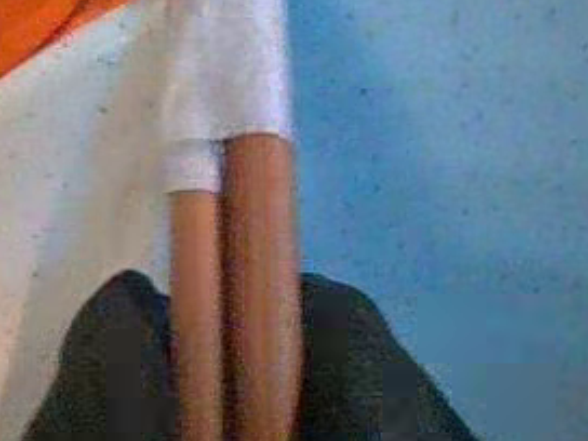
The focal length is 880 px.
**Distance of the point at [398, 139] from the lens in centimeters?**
I'd estimate 11.7 centimetres.

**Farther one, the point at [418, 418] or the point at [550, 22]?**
It would be the point at [550, 22].

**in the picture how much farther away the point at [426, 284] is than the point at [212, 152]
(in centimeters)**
About 3.7 centimetres further away.

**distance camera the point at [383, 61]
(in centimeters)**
11.1 centimetres, roughly.

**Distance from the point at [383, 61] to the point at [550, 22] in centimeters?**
Around 1.9 centimetres, point to point.

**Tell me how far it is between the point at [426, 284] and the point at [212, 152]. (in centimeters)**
Roughly 4.8 centimetres.

